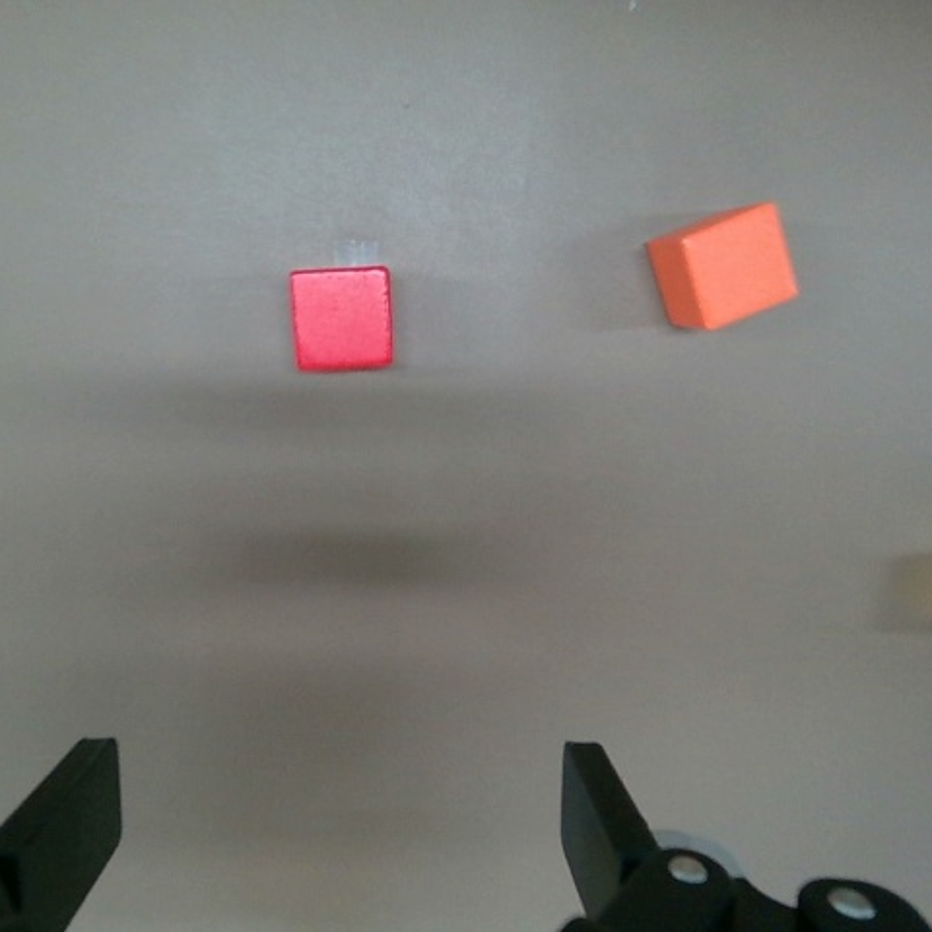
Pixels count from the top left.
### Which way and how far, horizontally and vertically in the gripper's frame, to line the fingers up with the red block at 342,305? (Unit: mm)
left by 14 mm / up by 127 mm

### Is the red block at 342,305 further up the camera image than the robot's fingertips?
yes

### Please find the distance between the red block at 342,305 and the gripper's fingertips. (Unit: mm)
about 256 mm

